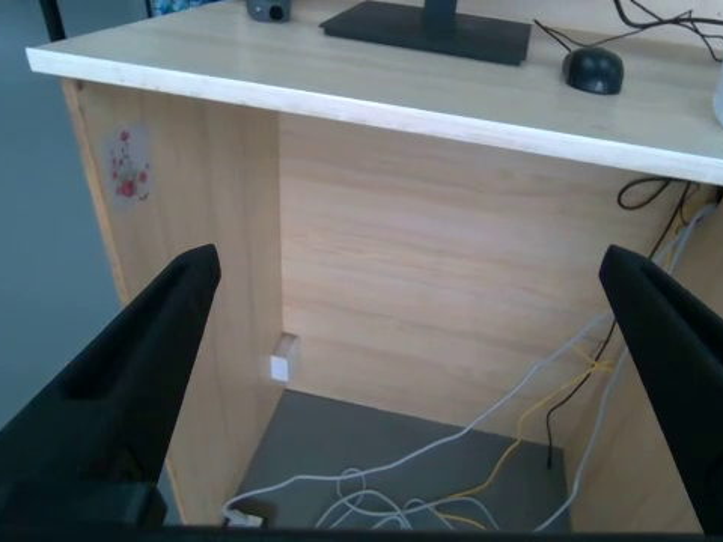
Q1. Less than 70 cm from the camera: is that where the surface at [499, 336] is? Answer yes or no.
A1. no

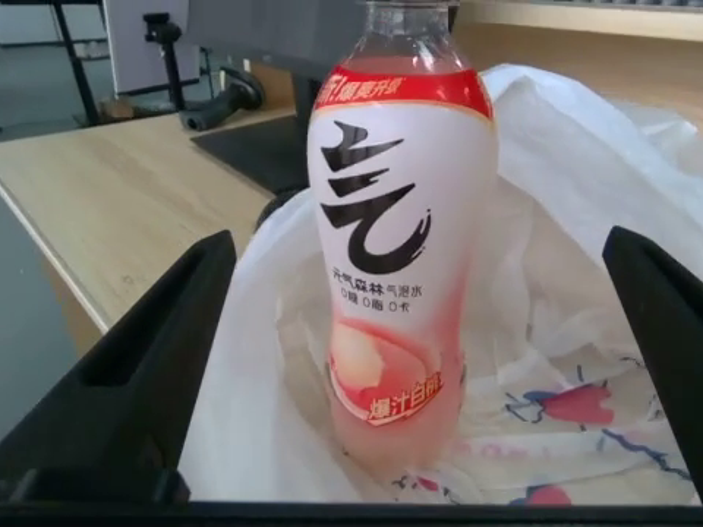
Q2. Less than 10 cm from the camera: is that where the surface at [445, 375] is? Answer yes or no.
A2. no

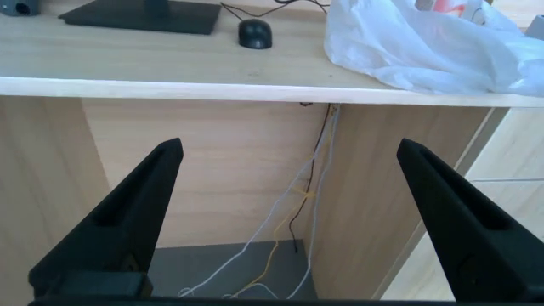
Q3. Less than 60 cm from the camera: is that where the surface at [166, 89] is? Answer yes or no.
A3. yes

